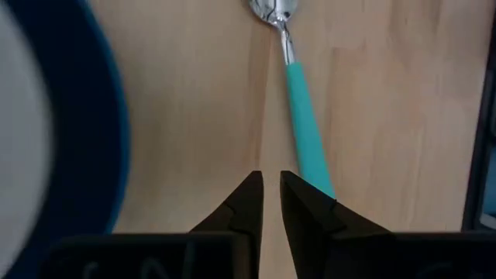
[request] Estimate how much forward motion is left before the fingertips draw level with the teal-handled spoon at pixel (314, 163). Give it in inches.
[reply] About 2.2 inches, forward only.
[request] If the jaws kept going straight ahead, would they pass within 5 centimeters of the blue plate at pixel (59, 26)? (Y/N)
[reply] N
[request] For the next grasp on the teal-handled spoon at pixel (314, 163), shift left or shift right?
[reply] Looks like right.
